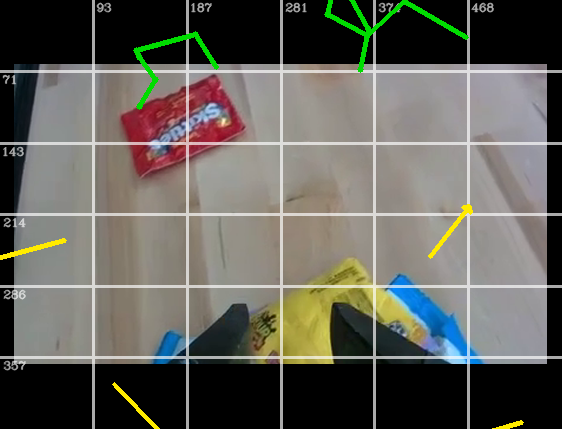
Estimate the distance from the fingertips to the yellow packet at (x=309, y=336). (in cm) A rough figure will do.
Roughly 7 centimetres.
